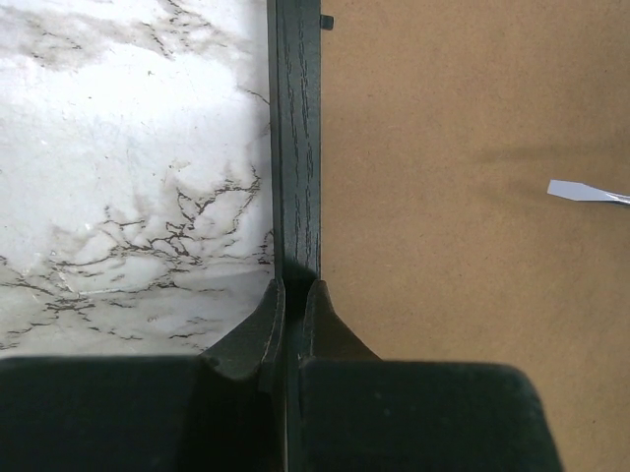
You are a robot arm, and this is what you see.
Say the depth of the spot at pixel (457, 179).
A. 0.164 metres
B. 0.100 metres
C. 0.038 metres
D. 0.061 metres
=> A. 0.164 metres
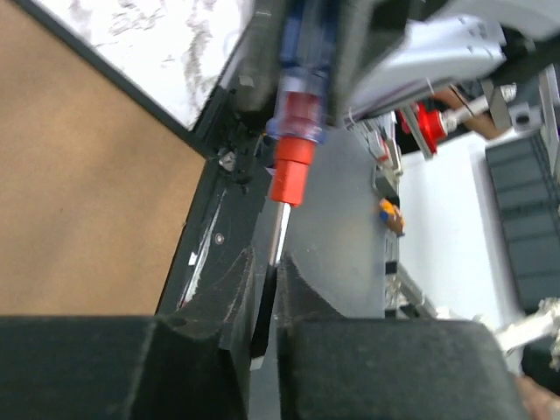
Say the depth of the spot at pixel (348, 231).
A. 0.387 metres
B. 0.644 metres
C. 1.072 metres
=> B. 0.644 metres
